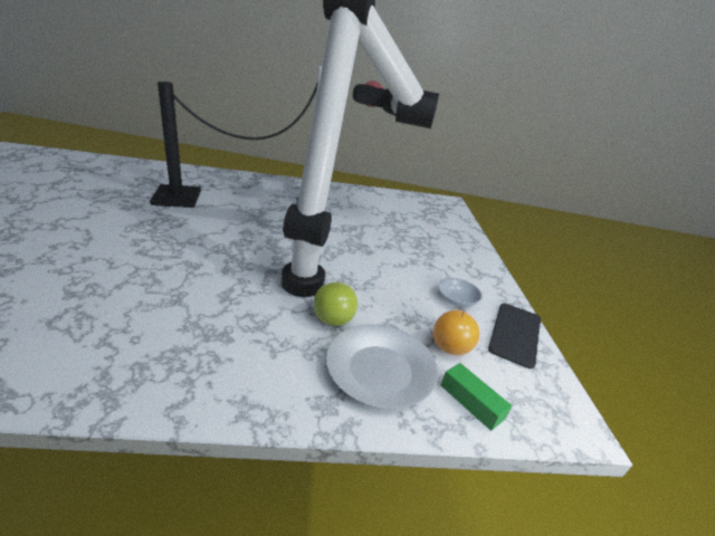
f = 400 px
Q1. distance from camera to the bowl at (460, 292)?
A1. 0.792 m.

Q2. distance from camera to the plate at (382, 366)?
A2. 0.595 m.

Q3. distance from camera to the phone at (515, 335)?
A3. 0.695 m.

